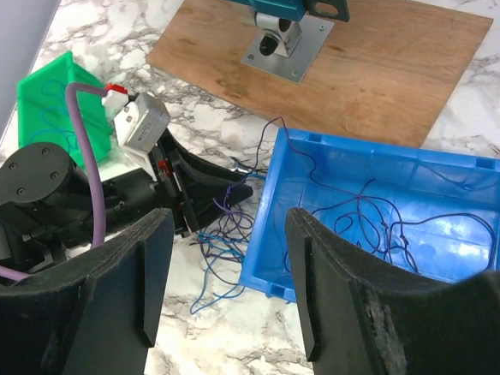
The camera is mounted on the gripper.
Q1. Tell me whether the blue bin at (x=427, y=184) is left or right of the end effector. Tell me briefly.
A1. In this image, the blue bin at (x=427, y=184) sits on the gripper's right.

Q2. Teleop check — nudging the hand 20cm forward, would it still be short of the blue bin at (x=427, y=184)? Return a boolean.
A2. False

